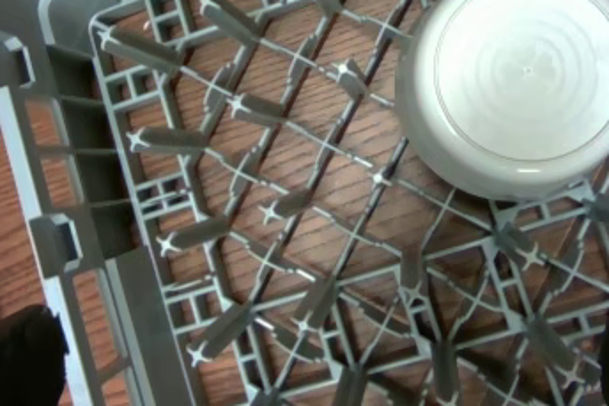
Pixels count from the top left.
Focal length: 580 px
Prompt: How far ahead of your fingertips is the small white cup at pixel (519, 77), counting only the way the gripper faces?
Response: about 16.7 centimeters

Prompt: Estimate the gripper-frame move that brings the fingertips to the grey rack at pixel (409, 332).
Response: 4.4 centimeters right / 17.6 centimeters down / 18.3 centimeters forward

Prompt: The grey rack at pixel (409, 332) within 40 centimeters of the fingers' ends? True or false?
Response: true

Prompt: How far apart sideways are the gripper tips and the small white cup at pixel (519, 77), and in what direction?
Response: 8.1 centimeters right

